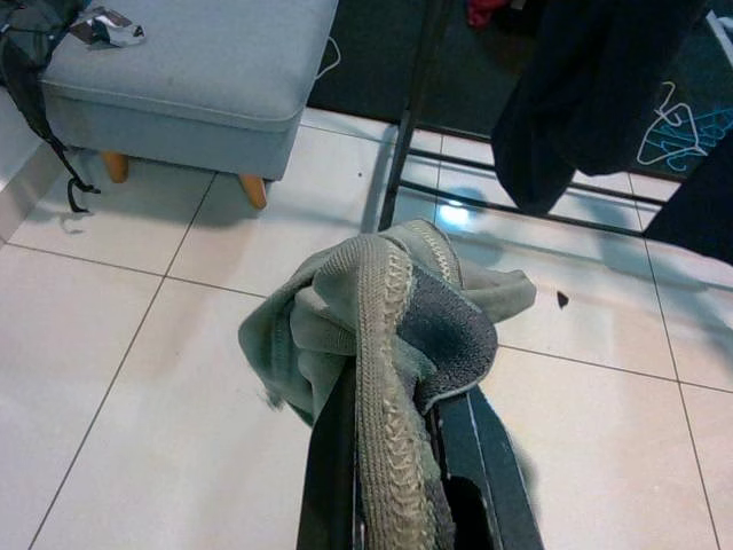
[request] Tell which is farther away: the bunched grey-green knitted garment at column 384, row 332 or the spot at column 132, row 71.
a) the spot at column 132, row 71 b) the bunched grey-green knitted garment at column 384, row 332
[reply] a) the spot at column 132, row 71
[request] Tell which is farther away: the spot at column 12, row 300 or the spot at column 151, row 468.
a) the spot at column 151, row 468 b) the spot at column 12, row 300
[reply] b) the spot at column 12, row 300
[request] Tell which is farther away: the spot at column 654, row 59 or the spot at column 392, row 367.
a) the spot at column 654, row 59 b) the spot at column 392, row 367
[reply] a) the spot at column 654, row 59
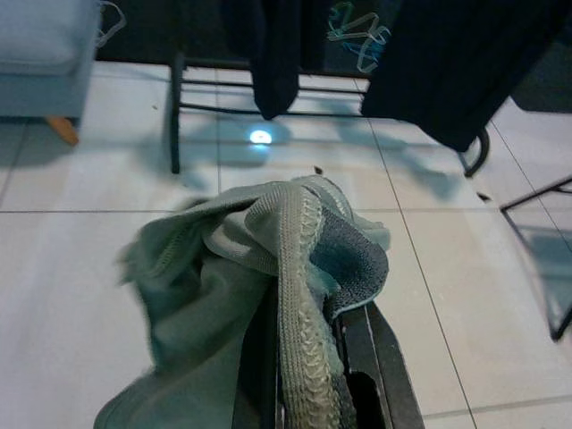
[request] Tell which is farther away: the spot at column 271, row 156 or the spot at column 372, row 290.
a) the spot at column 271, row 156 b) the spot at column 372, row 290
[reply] a) the spot at column 271, row 156
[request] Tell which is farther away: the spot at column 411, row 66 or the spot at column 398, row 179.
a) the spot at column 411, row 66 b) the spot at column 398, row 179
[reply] b) the spot at column 398, row 179
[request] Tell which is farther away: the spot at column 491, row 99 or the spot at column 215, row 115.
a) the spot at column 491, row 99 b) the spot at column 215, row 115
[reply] b) the spot at column 215, row 115
